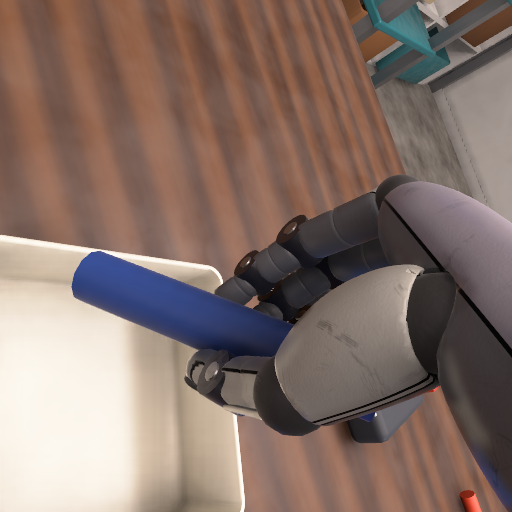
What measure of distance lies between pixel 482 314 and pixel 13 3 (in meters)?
0.32

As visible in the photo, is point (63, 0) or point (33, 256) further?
point (63, 0)

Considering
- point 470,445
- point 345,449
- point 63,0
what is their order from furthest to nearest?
1. point 345,449
2. point 63,0
3. point 470,445

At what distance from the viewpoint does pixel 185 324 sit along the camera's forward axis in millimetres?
145

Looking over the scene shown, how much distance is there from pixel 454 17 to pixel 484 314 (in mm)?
3183

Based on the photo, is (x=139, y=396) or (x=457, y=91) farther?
(x=457, y=91)

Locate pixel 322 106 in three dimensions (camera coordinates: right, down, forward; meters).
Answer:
(0.079, -0.177, 0.522)

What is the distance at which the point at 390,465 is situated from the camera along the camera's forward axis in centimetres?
40.3

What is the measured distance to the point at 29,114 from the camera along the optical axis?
0.844ft

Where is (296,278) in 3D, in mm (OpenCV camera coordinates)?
(15, 8, 160)

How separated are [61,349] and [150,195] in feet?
0.40

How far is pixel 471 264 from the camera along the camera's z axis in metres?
0.08

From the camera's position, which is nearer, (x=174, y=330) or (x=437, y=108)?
(x=174, y=330)

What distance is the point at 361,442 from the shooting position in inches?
14.47

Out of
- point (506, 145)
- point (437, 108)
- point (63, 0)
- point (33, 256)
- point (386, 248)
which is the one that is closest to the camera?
point (386, 248)

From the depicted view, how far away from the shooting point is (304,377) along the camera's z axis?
88 millimetres

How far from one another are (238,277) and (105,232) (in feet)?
0.47

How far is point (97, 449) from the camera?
0.22m

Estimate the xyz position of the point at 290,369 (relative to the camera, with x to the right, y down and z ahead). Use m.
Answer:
(0.007, 0.024, 0.091)

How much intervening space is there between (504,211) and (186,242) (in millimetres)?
3867

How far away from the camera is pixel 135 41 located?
336 millimetres

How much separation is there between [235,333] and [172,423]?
5.65 inches

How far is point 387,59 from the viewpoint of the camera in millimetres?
2867
